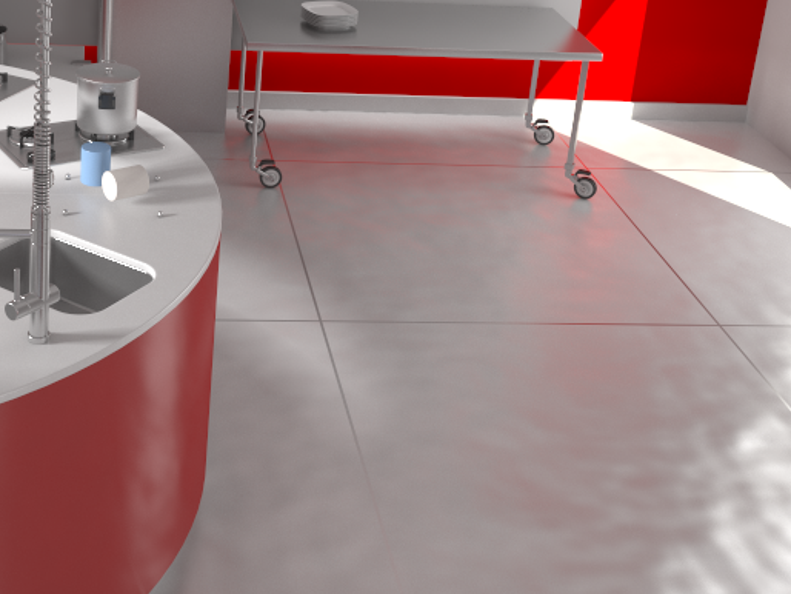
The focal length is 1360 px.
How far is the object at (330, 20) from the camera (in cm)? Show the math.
Endpoints: (302, 23), (357, 20)
True span ≈ 24.3 cm
Apparent span = √((357 - 302)² + (23 - 20)²) = 55 px
Distance from the camera = focal length · true span / apparent span = 1360 · 24.3 / 55 = 600.9 cm
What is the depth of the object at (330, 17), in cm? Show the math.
Endpoints: (301, 15), (358, 17)
True span ≈ 25.1 cm
Apparent span = √((358 - 301)² + (17 - 15)²) = 57 px
Distance from the camera = focal length · true span / apparent span = 1360 · 25.1 / 57 = 598.9 cm
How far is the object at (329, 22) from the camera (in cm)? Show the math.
Endpoints: (302, 24), (357, 22)
True span ≈ 24.7 cm
Apparent span = √((357 - 302)² + (24 - 22)²) = 55 px
Distance from the camera = focal length · true span / apparent span = 1360 · 24.7 / 55 = 610.8 cm
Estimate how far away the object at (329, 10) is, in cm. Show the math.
Endpoints: (302, 10), (357, 11)
True span ≈ 24.6 cm
Apparent span = √((357 - 302)² + (11 - 10)²) = 55 px
Distance from the camera = focal length · true span / apparent span = 1360 · 24.6 / 55 = 608.3 cm
